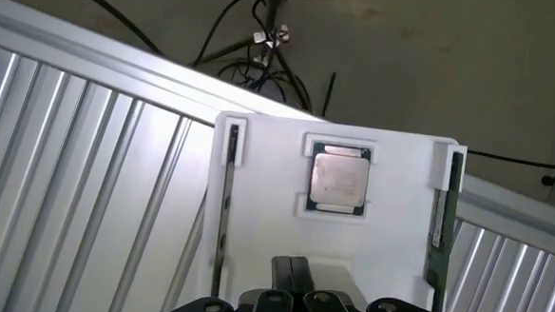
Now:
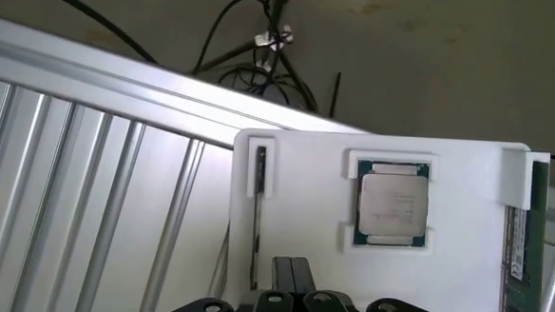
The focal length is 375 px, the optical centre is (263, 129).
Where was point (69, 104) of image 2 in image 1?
[84, 81]
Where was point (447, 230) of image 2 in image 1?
[384, 205]
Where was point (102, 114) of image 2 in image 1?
[110, 91]
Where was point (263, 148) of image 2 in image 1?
[236, 126]
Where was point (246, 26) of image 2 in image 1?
[247, 23]
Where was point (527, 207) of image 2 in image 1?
[446, 189]
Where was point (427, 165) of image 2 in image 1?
[369, 150]
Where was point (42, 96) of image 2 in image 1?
[62, 73]
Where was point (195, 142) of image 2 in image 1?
[184, 119]
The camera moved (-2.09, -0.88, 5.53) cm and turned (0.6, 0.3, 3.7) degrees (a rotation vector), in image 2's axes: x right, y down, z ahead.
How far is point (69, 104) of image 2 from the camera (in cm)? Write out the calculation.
In image 1: (84, 81)
Lens distortion: small
Without the rotation = (84, 81) rotated by (-0.6, -0.3, -3.7) degrees = (79, 97)
Disparity in x = 79 - 69 = 10 px
Pixels from centre = 79 - 263 = -184 px
Depth = (focal length * move right - pixels from centre * move ahead) / disparity = (375 * (-2.09) - (-184) * 5.53) / 10 = (-783.75 - (-1017.52)) / 10 = 233.77 / 10 = 23.4 cm
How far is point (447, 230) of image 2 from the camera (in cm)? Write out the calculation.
In image 1: (384, 205)
Lens distortion: small
Without the rotation = (384, 205) rotated by (-0.6, -0.3, -3.7) degrees = (387, 201)
Disparity in x = 387 - 447 = -60 px
Pixels from centre = 387 - 263 = 124 px
Depth = (focal length * move right - pixels from centre * move ahead) / disparity = (375 * (-2.09) - 124 * 5.53) / (-60) = (-783.75 - 685.72) / (-60) = -1469.47 / (-60) = 24.5 cm
